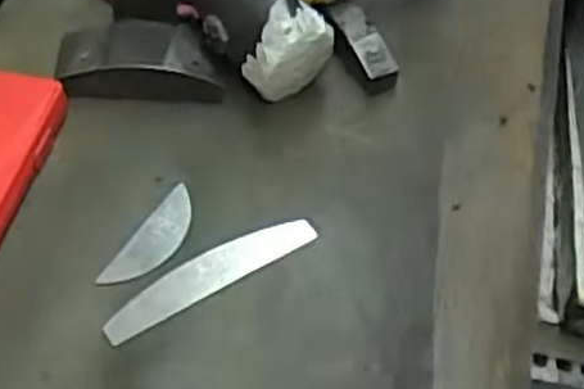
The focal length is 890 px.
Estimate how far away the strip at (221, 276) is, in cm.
59.2
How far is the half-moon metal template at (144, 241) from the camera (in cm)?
60.8
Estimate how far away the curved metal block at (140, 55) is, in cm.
68.5
